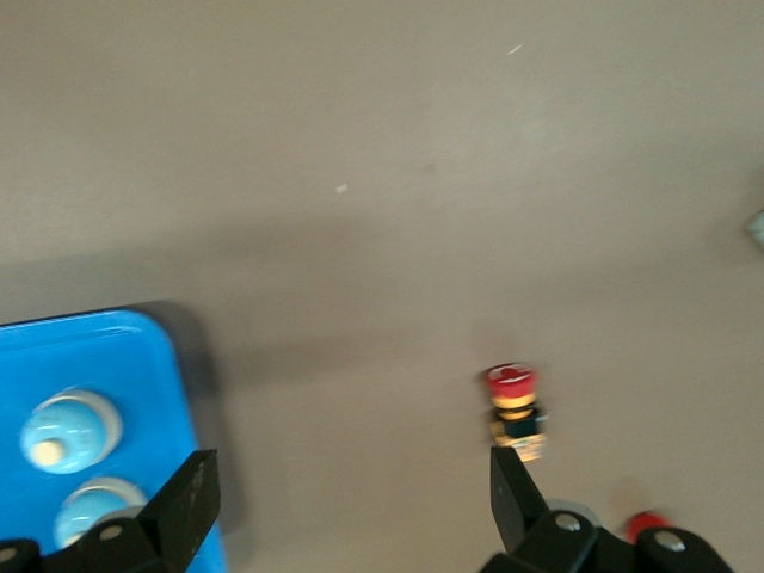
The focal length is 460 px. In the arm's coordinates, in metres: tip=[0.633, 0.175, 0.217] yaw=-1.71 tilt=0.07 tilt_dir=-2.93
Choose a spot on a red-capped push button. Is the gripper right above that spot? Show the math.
Red-capped push button: pixel (516, 412)
Where the gripper would land: (362, 311)
Gap right in the image ≈ 0.126 m
Gap up in the image ≈ -0.082 m
Image right, in the arm's axes = (cos(yaw), sin(yaw)) = (cos(-1.71), sin(-1.71)) = (-0.139, -0.990)
Image up, in the arm's axes = (-sin(yaw), cos(yaw)) = (0.990, -0.139)
Move = gap right · image right + gap up · image up = 0.126 · (-0.139, -0.990) + (-0.082) · (0.990, -0.139) = (-0.099, -0.113) m
Target = tip + move = (0.633, 0.175) + (-0.099, -0.113) = (0.534, 0.062) m
Distance to move = √((-0.099)² + (-0.113)²) = 0.150 m
Lined up (within 0.02 m)? 0.150 ≥ 0.02, so no
